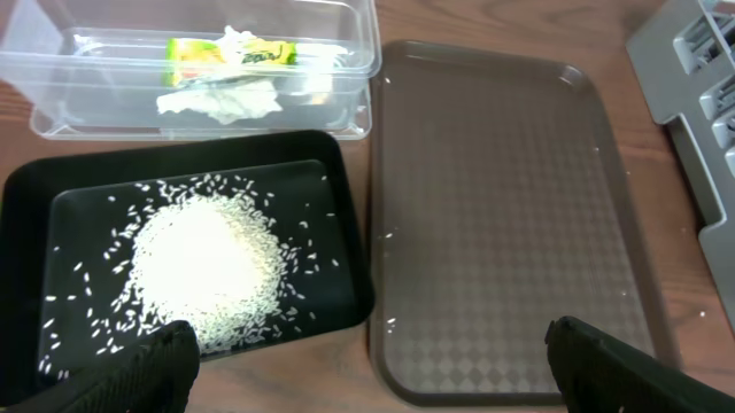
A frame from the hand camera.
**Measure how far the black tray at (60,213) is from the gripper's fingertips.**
35.8 cm from the fingertips.

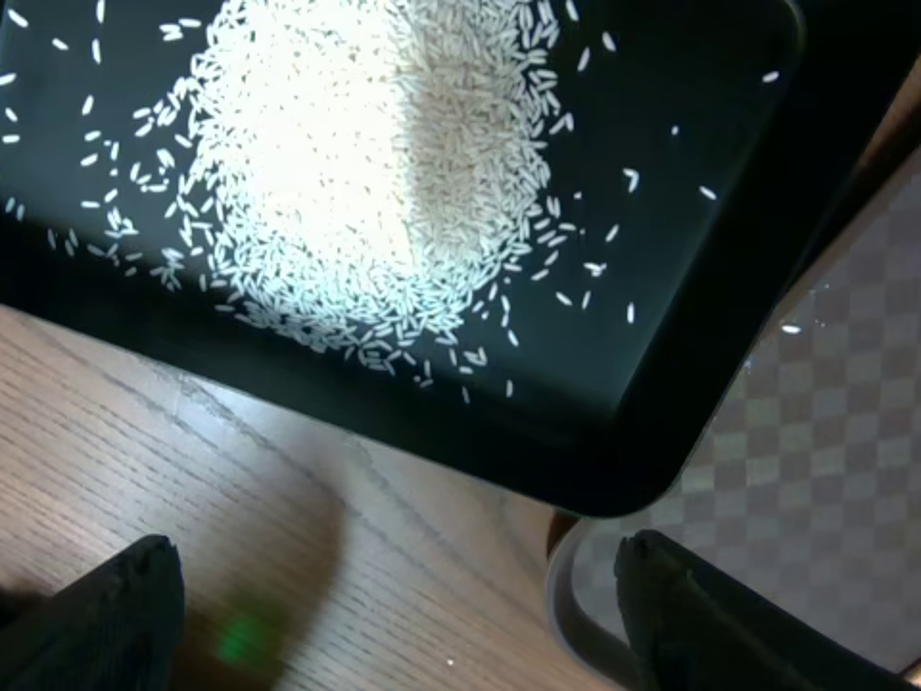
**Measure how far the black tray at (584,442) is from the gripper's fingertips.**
16.0 cm from the fingertips.

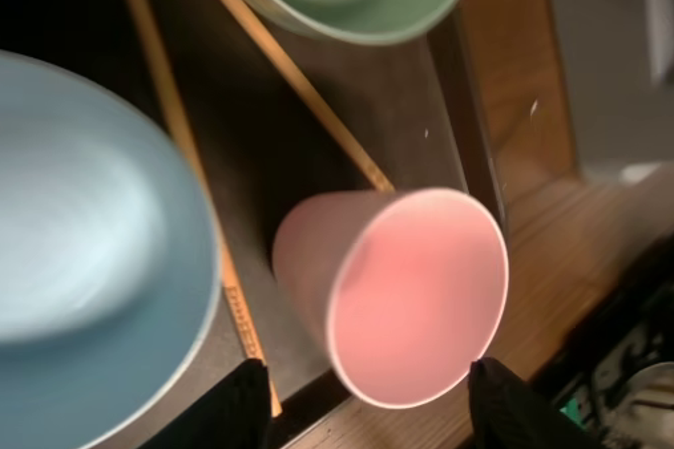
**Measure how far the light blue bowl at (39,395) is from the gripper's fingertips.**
12.5 cm from the fingertips.

